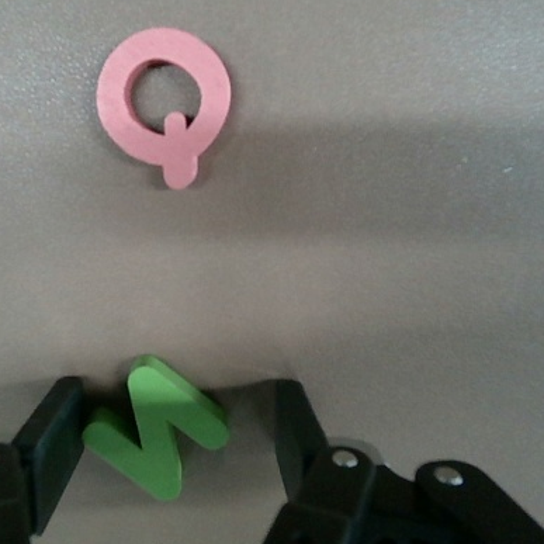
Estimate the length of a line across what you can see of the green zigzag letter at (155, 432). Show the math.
True size ≈ 3.1 cm
Edges: (124, 474), (193, 385)
Size in the image = √((193 − 124)² + (474 − 385)²) = 113 px
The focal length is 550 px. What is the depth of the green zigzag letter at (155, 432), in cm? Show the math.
Distance from the camera = focal length × true size ÷ size in the image = 550 × 3.1 ÷ 113 = 15.1 cm
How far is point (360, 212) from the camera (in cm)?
14.5
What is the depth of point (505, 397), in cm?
15.3
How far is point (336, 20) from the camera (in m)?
0.138
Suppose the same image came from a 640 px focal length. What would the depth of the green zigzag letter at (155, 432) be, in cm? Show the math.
Distance from the camera = focal length × true size ÷ size in the image = 640 × 3.1 ÷ 113 = 17.6 cm
